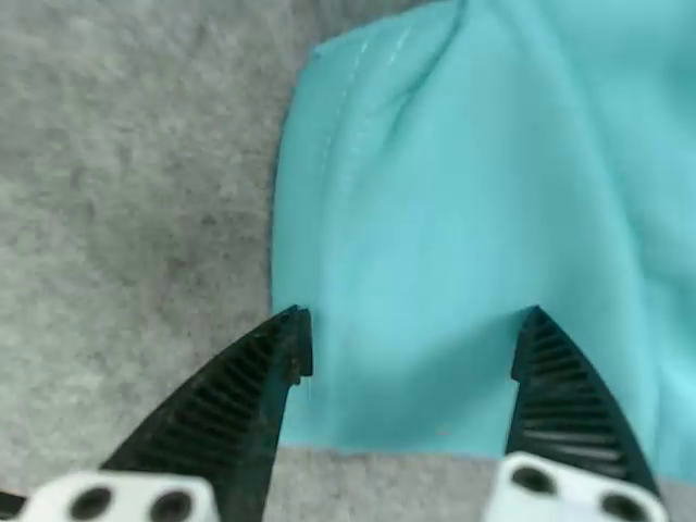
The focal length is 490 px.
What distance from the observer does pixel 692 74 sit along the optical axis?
9.8 centimetres

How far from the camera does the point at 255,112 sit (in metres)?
0.106

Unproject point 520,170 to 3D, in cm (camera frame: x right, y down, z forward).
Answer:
(4.0, -1.9, 11.1)

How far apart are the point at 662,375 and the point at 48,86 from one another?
0.167 m

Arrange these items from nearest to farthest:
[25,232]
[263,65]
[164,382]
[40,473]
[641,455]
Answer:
[641,455]
[263,65]
[25,232]
[164,382]
[40,473]

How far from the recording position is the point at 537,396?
0.093m

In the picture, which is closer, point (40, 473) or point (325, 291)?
point (325, 291)

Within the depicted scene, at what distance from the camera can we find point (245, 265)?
12.4 cm

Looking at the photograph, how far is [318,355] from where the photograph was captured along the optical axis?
0.132 metres

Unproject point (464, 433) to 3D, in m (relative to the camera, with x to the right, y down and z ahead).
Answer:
(0.035, 0.051, 0.141)

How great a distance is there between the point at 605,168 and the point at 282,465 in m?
0.126

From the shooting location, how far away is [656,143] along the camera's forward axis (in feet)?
0.353

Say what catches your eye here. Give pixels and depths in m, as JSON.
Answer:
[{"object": "worktop", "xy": [132, 163], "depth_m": 0.112}]

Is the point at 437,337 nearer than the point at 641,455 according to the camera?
No

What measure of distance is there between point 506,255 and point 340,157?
0.047m

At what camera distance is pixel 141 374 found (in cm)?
14.2

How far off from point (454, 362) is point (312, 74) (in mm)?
81

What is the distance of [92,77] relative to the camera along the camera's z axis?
0.104 meters
